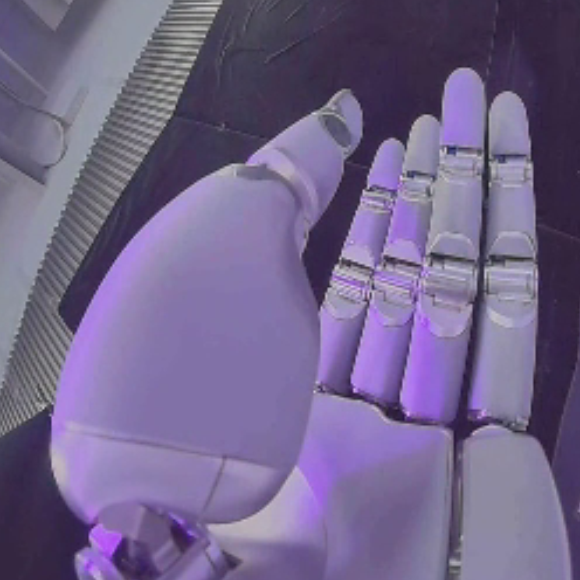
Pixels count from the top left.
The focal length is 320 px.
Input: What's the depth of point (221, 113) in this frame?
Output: It's about 0.949m away.
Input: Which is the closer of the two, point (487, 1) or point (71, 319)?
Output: point (487, 1)
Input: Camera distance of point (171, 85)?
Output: 1.112m.
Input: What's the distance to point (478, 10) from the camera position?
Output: Looks like 0.701m.
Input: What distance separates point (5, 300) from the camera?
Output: Looks like 1.235m.
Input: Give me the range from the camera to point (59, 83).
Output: That's 1.420m.
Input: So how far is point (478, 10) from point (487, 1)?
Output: Approximately 0.055m.
